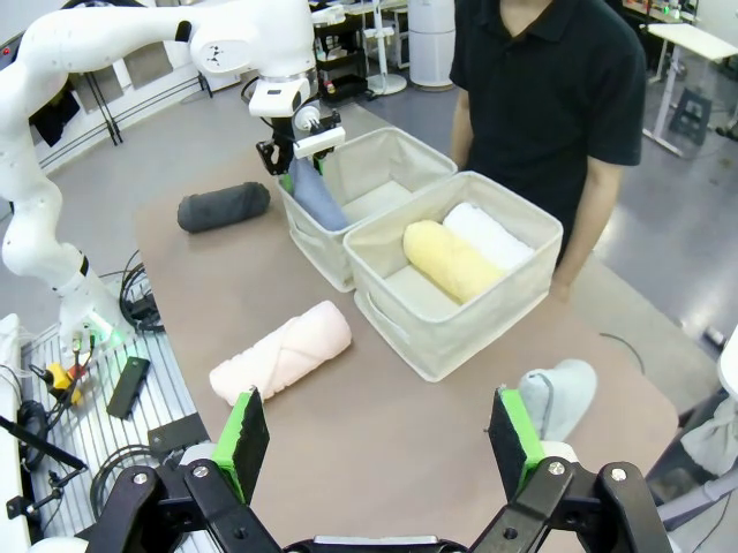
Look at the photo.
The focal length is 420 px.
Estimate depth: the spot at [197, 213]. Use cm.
84.8 cm

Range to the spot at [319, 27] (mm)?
2617 mm

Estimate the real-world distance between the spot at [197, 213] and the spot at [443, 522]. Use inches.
29.7 in

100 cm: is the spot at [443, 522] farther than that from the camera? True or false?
False

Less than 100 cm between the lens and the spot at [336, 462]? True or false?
True

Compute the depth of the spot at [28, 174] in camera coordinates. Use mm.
581 mm

